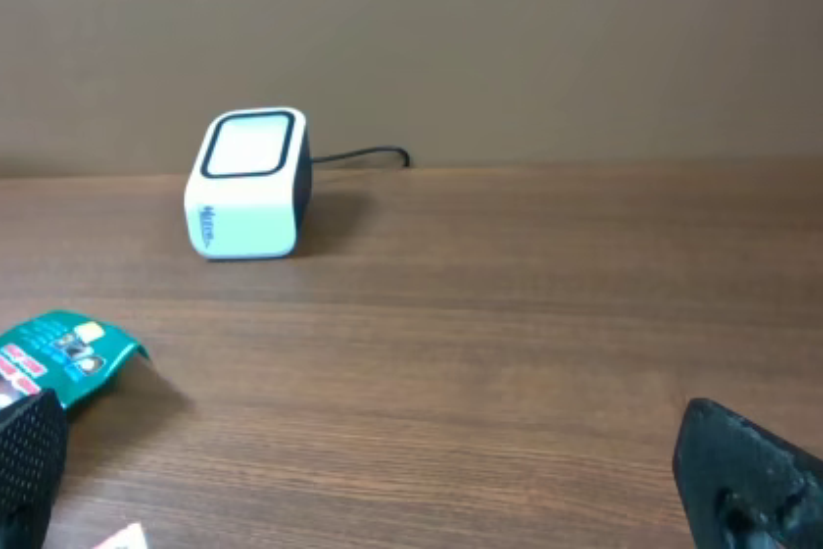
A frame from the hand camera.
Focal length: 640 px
**Which one's nearer to the gripper jaws — the teal packet or the white barcode scanner?
A. the white barcode scanner
B. the teal packet**
B

